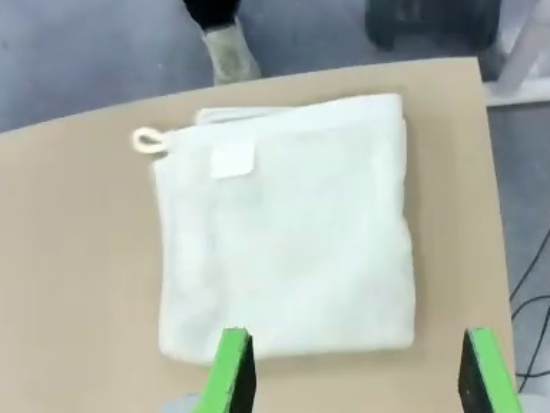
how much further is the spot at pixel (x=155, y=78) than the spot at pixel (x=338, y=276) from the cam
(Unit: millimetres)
1107

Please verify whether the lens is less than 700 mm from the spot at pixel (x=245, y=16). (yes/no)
no

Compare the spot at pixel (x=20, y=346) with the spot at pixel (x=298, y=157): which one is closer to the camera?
spot at pixel (x=298, y=157)

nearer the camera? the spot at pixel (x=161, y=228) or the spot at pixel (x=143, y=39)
spot at pixel (x=161, y=228)

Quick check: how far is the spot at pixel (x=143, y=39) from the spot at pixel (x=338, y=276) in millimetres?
1334

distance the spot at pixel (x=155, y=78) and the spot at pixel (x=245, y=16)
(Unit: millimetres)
311

